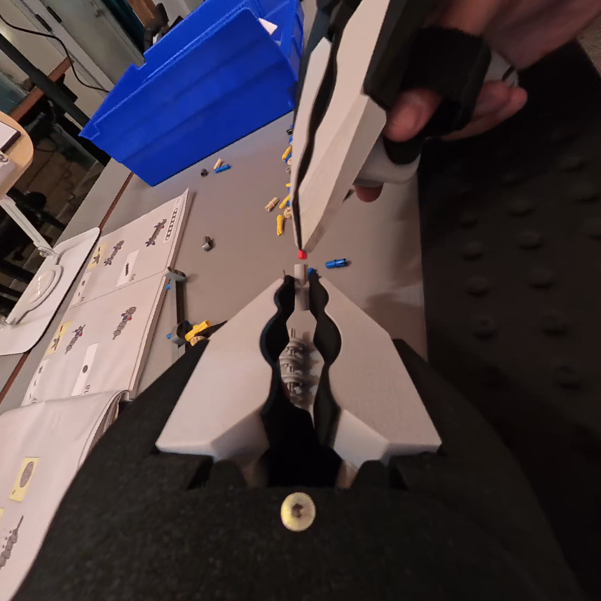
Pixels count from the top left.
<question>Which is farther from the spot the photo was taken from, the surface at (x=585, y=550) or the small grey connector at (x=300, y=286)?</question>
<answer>The small grey connector at (x=300, y=286).</answer>
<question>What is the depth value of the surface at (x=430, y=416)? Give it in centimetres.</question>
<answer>6.9 centimetres.</answer>
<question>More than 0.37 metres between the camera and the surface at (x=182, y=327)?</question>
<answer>Nope.</answer>
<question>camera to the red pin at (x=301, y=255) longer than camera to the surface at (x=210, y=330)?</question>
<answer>Nope.</answer>
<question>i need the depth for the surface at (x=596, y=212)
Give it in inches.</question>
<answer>5.0 inches.</answer>
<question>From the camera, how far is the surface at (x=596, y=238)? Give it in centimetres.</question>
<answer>12.2 centimetres.</answer>
